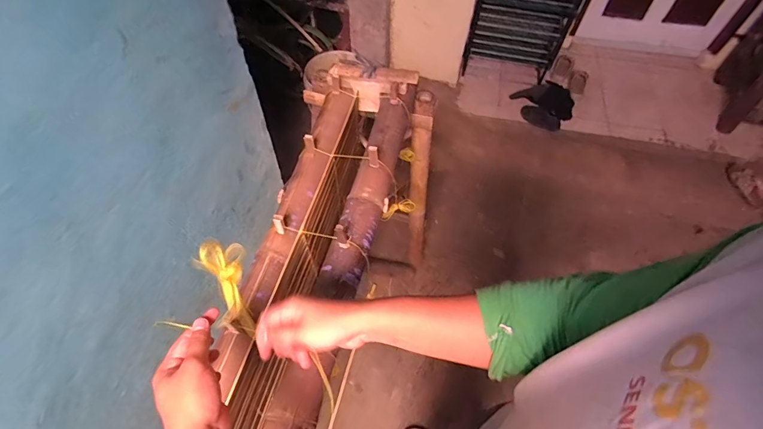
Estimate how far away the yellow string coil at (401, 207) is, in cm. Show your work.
Endpoints: (381, 215), (415, 205)
True span: about 8.1 cm
Span in the image = sqrt((415 - 381)^2 + (215 - 205)^2) = 35 px
Focal length: about 390 px
Distance = focal length * true span / span in the image = 390 * 8.1 / 35 = 90.3 cm
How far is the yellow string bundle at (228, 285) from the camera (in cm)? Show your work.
Endpoints: (236, 243), (249, 336)
True span: about 11.3 cm
Span in the image = sqrt((249 - 236)^2 + (336 - 243)^2) = 94 px
Distance = focal length * true span / span in the image = 390 * 11.3 / 94 = 46.9 cm
